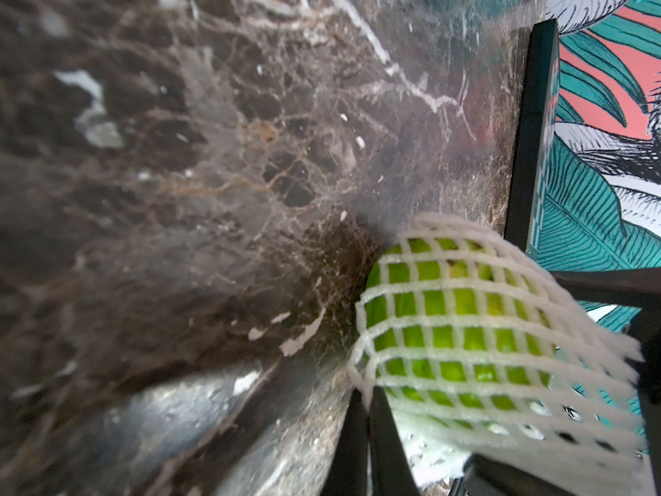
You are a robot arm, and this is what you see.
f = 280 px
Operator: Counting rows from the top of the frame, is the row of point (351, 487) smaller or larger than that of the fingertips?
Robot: larger
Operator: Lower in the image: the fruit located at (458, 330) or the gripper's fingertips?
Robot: the gripper's fingertips
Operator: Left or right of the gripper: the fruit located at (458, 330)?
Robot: right
